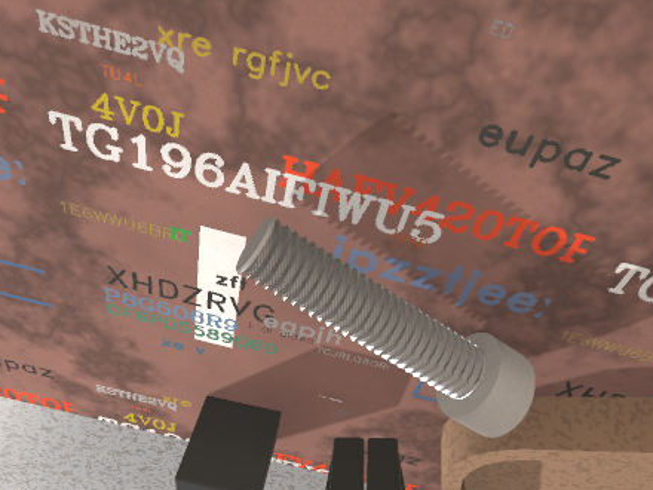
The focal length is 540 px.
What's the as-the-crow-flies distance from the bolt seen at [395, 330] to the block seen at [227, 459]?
~4.3 inches.

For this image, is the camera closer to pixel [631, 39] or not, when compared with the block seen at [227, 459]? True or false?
True.

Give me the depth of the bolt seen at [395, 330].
~6.6 inches.

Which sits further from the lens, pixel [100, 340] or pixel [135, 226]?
Pixel [100, 340].

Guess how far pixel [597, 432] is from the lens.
~7.7 inches.

